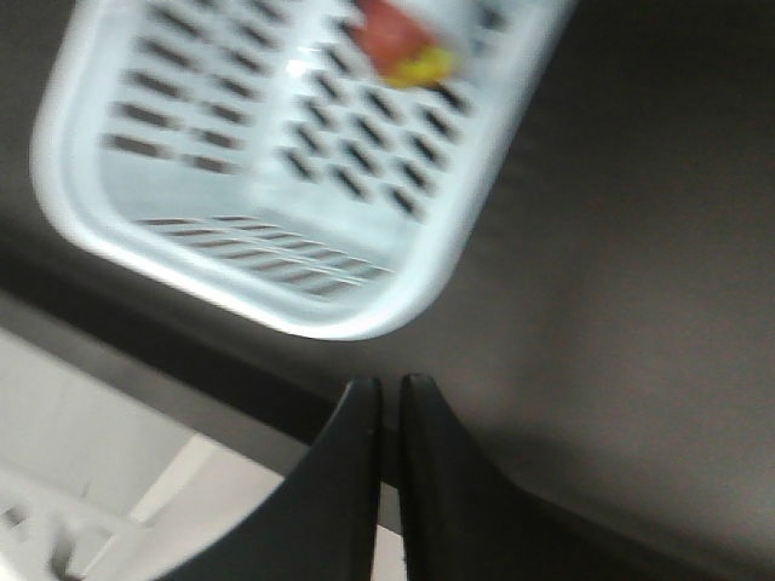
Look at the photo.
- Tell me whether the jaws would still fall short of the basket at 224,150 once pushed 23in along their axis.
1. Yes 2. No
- 2.
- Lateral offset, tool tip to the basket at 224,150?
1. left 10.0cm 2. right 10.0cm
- 1.
